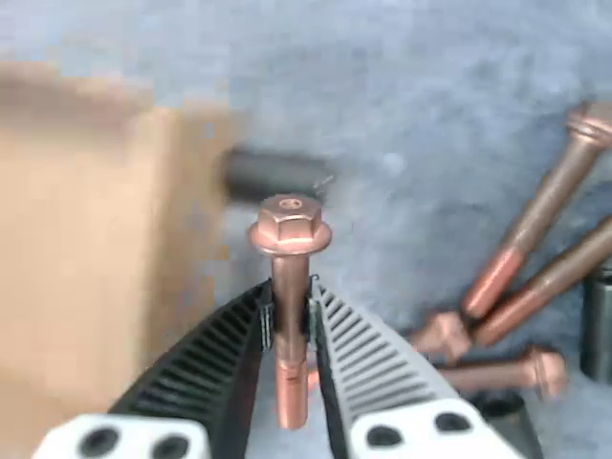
Question: Which of the two, the point at 316,292 or the point at 88,316, is further from the camera? Tell me briefly.
Answer: Farther: the point at 88,316

Question: nearer the camera? the point at 308,73 or the point at 247,316
Answer in a sentence.
Answer: That would be the point at 247,316.

Question: Looking at this photo, what's the depth of the point at 419,192, in cm? Tell me briefly.
Answer: 13.9 centimeters from the camera.

Question: Tell me the distance from the viewpoint to the point at 435,440. (Unit: cm) Answer in a sentence.
Answer: Its depth is about 7.1 centimeters.

